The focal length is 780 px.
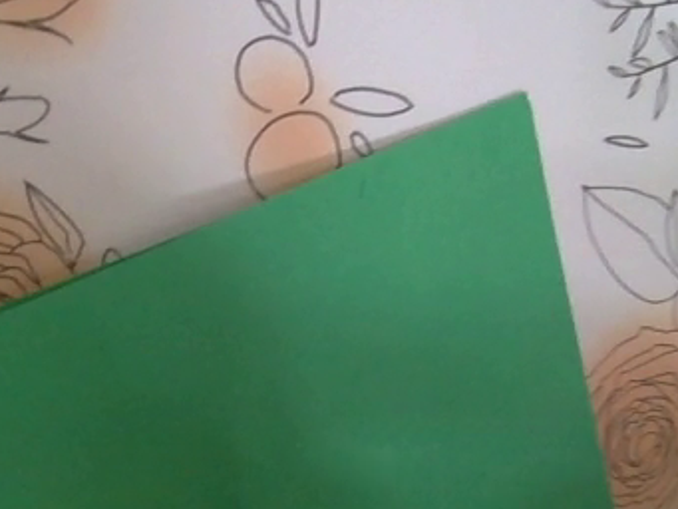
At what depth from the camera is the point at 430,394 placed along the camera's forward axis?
108mm

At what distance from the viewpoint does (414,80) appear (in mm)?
102

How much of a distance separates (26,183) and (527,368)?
74 millimetres

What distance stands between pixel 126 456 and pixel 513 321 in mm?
57

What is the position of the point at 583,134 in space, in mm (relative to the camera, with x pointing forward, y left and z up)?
(116, -34, 17)

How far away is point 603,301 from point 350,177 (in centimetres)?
4.7

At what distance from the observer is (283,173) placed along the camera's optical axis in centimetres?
9.6

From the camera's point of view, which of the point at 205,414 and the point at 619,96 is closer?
the point at 205,414

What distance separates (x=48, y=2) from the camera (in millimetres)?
81

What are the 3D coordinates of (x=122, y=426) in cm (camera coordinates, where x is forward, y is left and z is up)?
(8.9, 2.6, -2.0)

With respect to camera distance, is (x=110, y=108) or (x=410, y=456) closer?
(x=110, y=108)

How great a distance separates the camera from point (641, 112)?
0.120 m

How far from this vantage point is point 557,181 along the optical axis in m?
0.115

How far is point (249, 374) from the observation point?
3.76 inches

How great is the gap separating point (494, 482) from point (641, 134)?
55mm

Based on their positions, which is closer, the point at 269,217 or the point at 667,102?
the point at 269,217

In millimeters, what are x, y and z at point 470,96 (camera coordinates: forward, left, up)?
(106, -17, 20)

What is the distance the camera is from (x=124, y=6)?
0.085 m

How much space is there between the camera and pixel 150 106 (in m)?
0.087

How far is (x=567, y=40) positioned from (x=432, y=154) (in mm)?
26

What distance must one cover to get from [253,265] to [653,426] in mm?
76
